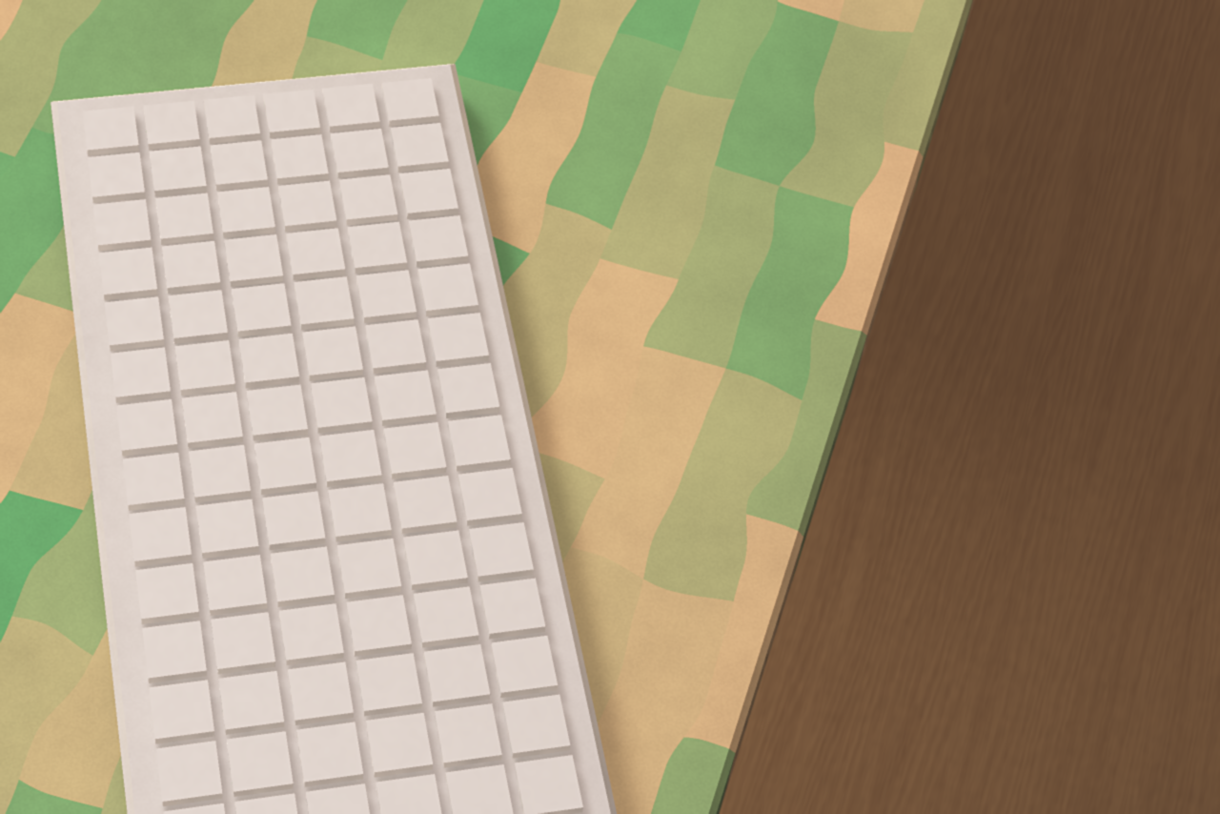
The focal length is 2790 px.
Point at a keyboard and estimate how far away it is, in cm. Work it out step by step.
Position in the image: (315, 458)
Endpoints: (91, 483), (535, 436)
Size in pixels = sqrt((535 - 91)^2 + (483 - 436)^2) = 446 px
Physical size ≈ 13.0 cm
Distance = focal length * physical size / size in pixels = 2790 * 13.0 / 446 = 81.3 cm
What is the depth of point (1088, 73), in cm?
191.9
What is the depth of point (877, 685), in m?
1.629
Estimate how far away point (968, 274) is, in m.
1.810
